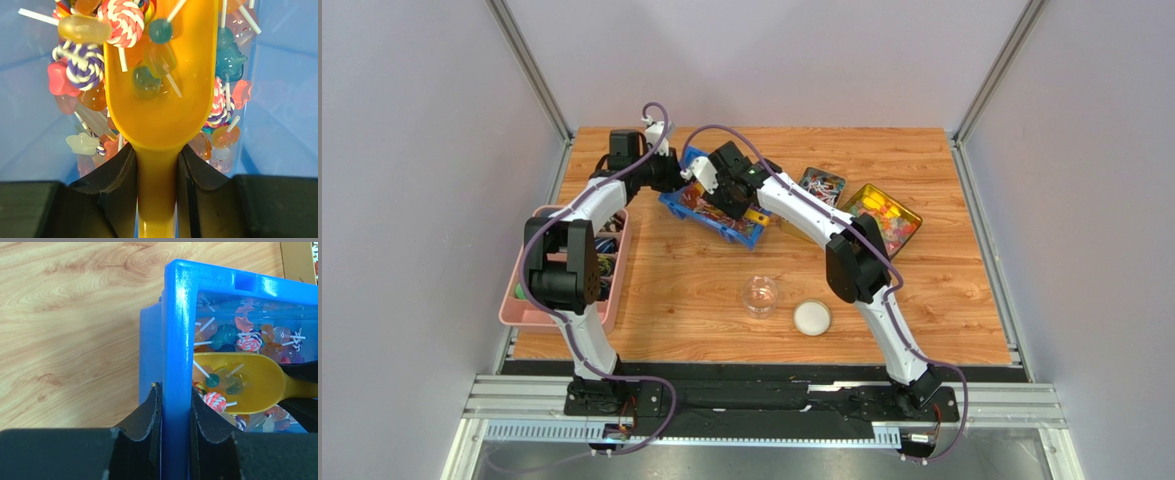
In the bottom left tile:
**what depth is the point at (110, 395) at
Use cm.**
24.9 cm

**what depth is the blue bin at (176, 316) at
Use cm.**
9.8 cm

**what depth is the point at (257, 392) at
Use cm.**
20.3 cm

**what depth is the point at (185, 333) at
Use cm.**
9.9 cm

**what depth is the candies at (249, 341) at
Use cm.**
21.1 cm

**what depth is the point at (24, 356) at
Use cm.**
23.5 cm

